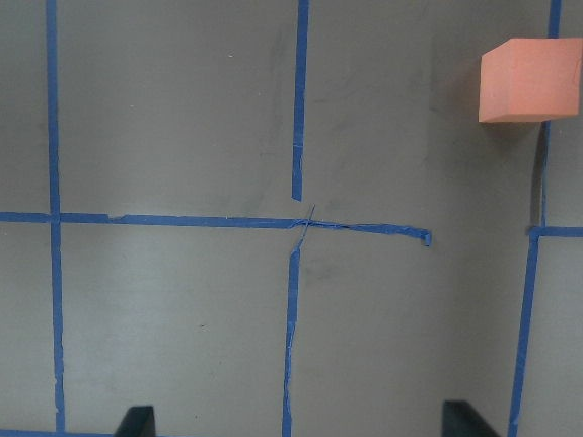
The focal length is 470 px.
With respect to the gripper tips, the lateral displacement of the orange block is 20.8 cm right.
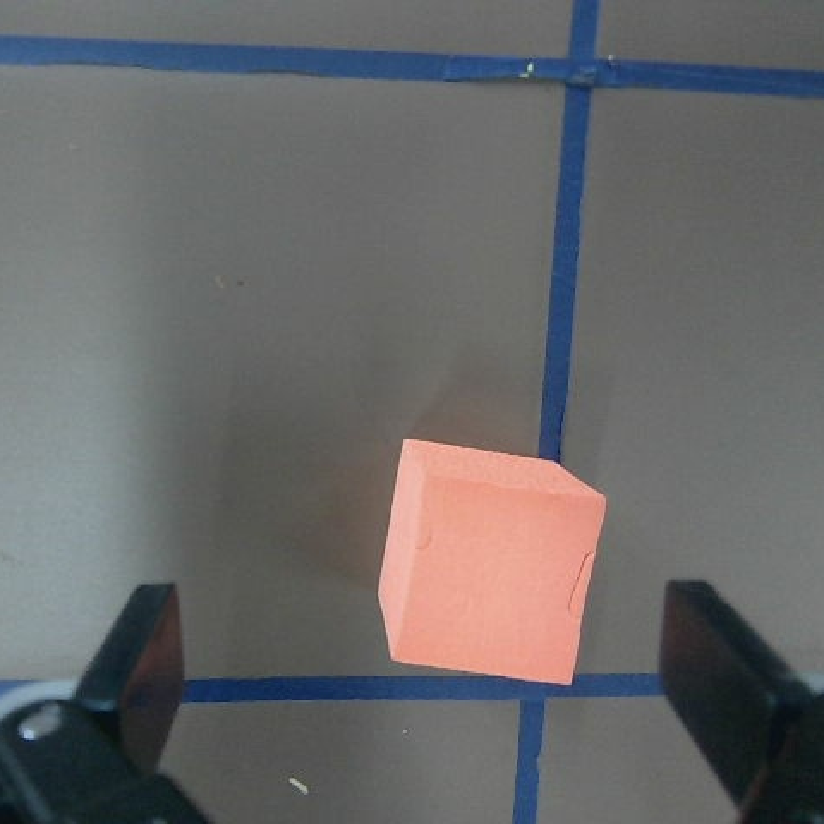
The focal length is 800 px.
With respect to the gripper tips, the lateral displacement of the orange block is 2.8 cm right.
